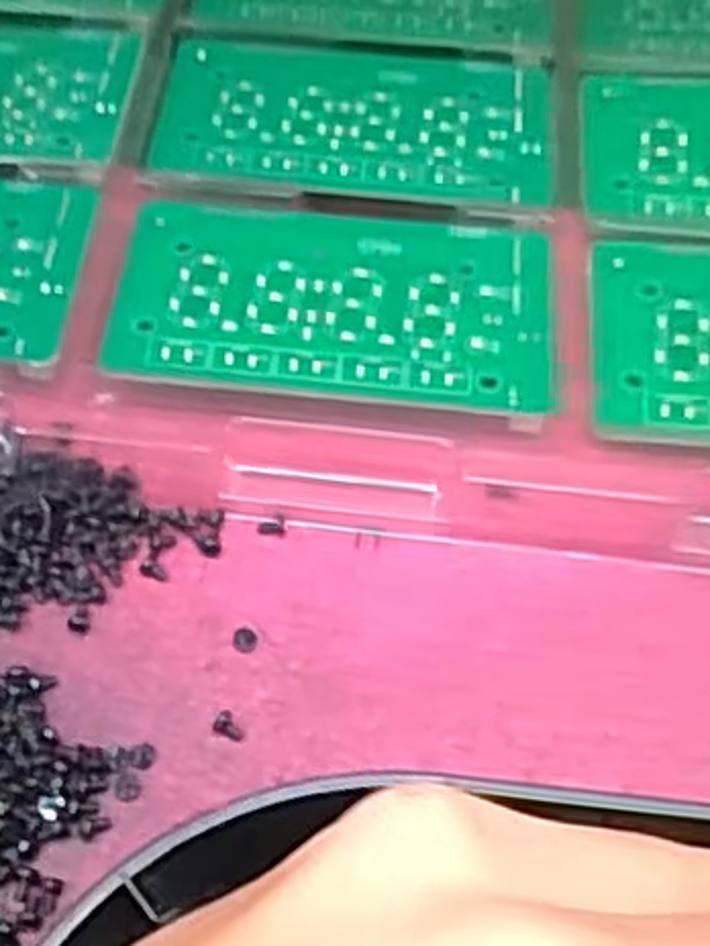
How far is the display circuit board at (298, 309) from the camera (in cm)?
30.6
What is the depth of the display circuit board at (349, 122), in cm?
34.5
